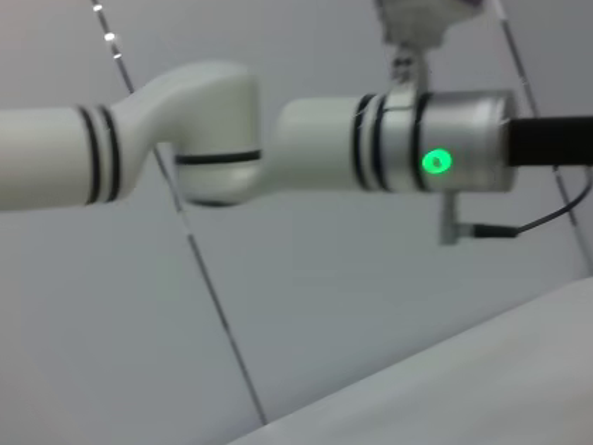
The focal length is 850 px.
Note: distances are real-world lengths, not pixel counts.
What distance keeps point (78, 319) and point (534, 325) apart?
1.511 ft

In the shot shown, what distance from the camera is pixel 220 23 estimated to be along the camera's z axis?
0.869m

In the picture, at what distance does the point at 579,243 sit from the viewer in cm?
97.3

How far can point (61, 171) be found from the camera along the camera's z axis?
0.504 metres

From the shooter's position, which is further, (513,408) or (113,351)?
(113,351)

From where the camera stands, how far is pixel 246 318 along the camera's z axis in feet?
2.948

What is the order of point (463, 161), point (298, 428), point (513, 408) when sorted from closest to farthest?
point (463, 161), point (513, 408), point (298, 428)

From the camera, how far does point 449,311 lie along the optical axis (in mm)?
946

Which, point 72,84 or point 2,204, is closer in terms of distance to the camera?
point 2,204

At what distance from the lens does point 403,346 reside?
936mm

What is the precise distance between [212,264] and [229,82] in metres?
0.369

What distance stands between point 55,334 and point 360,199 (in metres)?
0.343

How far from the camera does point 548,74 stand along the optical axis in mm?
896

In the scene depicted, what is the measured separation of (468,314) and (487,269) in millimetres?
55

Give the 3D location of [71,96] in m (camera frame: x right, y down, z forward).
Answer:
(-0.218, -0.122, 0.834)

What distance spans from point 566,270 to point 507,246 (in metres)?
0.077

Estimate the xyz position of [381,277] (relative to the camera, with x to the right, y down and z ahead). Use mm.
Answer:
(93, 60, 929)

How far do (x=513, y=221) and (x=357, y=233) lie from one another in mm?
181

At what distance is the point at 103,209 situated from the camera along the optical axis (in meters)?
0.858

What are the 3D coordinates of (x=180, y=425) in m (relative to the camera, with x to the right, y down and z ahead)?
(-0.120, 0.210, 0.883)

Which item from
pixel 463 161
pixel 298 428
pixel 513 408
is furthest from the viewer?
pixel 298 428

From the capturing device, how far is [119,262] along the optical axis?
2.835 feet
